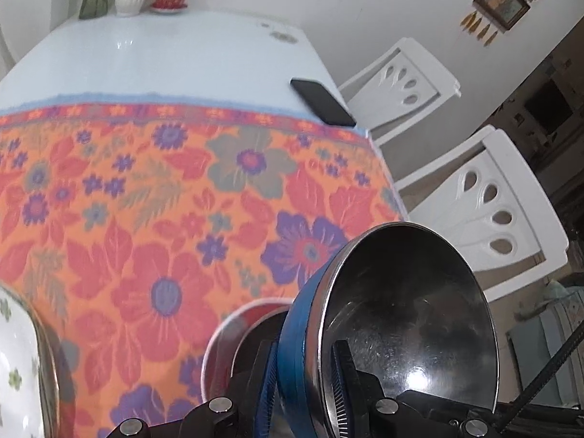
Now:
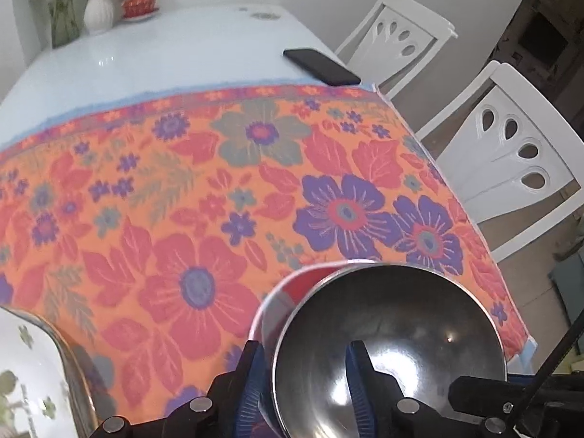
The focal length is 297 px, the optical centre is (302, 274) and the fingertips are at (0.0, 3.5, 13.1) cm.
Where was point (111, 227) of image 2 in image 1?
[97, 223]
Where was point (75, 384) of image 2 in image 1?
[45, 363]
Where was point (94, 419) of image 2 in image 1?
[56, 399]
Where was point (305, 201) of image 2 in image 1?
[276, 235]
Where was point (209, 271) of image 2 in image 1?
[179, 284]
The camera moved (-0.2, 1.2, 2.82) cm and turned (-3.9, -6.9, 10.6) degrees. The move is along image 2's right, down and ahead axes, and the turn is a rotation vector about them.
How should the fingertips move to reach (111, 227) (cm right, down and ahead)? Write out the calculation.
Match in image 1: (97, 223)
Lens distortion: too large to triangulate
Estimated depth ≈ 23.9 cm
Right of the camera ≈ -18.4 cm
Down from the camera ≈ -4.5 cm
Offset = (right, down, depth) - fingertips = (-18.4, -4.5, 23.9) - (0.0, 3.5, 13.1) = (-18.4, -8.0, 10.8) cm
Between the fingers? no
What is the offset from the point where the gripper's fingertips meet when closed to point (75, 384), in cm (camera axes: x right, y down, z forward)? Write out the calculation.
Match in image 1: (45, 363)
Lens distortion: too large to triangulate
Estimated depth ≈ 14.4 cm
Right of the camera ≈ -15.1 cm
Down from the camera ≈ 7.3 cm
Offset = (right, down, depth) - fingertips = (-15.1, 7.3, 14.4) - (0.0, 3.5, 13.1) = (-15.1, 3.8, 1.3) cm
Between the fingers? no
